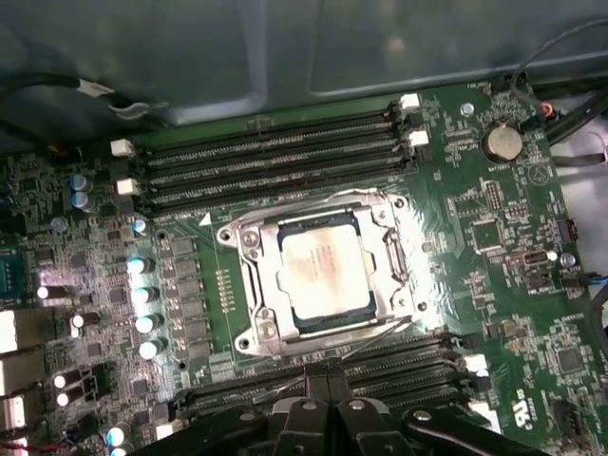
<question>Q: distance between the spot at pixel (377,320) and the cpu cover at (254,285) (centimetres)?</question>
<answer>6.5</answer>
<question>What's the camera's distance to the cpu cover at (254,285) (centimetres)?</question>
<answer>19.0</answer>
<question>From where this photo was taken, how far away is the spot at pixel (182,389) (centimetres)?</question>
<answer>18.4</answer>
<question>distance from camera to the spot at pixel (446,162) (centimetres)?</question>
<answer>21.0</answer>
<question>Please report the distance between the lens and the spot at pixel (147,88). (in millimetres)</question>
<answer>170</answer>
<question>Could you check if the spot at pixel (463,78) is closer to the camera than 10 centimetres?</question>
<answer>nope</answer>
